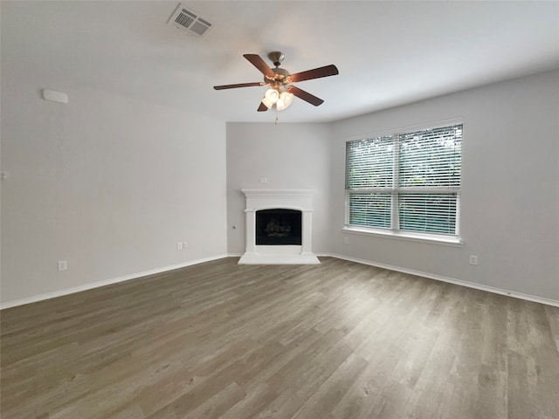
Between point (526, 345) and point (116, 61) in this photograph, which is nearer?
point (526, 345)

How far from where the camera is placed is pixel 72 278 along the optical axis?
2.94 metres

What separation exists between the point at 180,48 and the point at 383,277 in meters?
3.93

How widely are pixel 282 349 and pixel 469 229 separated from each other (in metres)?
3.09

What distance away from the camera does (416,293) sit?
2.87 meters

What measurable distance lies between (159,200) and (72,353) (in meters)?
2.34

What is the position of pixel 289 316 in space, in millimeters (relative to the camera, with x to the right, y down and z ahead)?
(106, 1126, 2322)

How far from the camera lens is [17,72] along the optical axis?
99.3 inches

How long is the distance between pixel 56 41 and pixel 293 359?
3548 millimetres

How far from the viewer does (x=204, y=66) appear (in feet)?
8.18

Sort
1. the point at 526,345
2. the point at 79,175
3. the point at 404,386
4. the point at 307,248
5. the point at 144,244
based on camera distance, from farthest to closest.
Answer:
the point at 307,248
the point at 144,244
the point at 79,175
the point at 526,345
the point at 404,386

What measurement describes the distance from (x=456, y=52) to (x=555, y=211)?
86.1 inches

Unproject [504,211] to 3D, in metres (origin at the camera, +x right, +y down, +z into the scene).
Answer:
(2.93, 0.03, 2.87)

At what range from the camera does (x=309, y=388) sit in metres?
1.45

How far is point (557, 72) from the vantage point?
99.3 inches

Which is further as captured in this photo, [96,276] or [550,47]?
[96,276]

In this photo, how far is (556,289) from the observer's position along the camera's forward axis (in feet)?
8.48

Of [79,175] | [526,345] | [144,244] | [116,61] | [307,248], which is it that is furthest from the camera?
[307,248]

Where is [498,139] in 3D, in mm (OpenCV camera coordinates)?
(2861, -920, 2887)

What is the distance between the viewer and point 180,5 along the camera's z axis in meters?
1.68

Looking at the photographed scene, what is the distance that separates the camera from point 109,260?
322cm

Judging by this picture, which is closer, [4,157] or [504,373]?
[504,373]

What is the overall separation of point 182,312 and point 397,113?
4.30 metres
